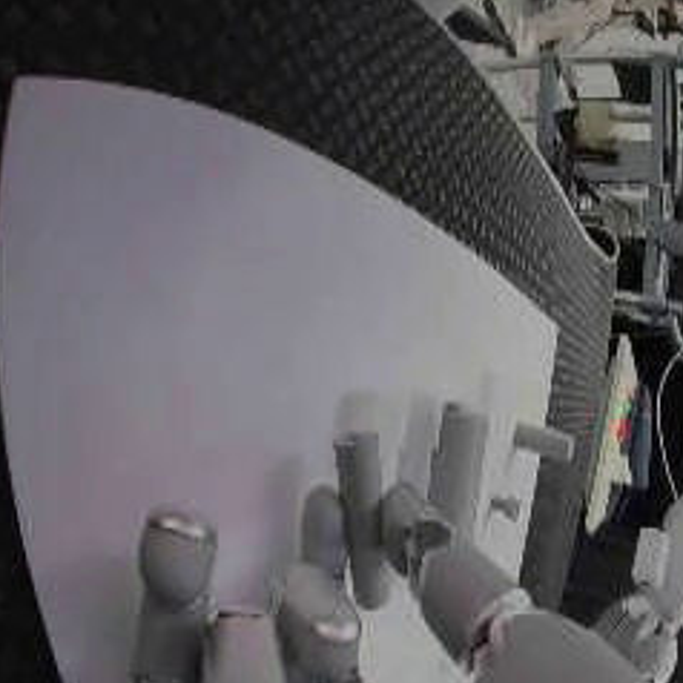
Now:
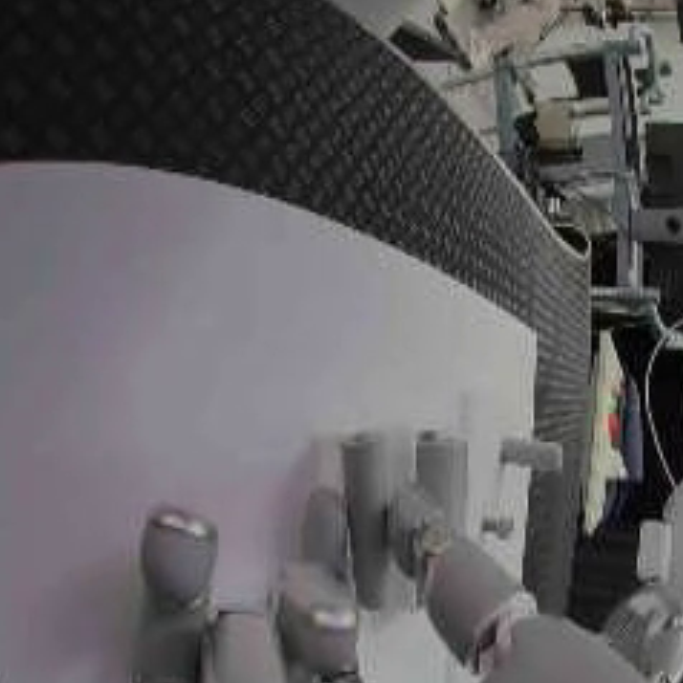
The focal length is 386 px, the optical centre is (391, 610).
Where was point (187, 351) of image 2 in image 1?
[238, 292]
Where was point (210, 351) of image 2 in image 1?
[259, 295]
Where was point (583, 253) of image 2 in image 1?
[611, 256]
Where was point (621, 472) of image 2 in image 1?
[626, 477]
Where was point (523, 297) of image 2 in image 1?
[548, 289]
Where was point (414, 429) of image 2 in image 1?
[439, 399]
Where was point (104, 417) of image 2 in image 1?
[156, 341]
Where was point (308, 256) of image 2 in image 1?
[355, 221]
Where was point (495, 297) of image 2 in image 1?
[521, 285]
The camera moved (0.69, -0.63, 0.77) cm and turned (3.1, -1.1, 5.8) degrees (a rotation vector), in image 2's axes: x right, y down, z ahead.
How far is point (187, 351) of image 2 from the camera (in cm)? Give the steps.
Same point in image 1: (238, 292)
Lens distortion: too large to triangulate
Depth by eye ≈ 8.7 cm
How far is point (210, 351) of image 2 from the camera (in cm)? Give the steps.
Same point in image 1: (259, 295)
Lens distortion: too large to triangulate
Depth by eye ≈ 9.2 cm
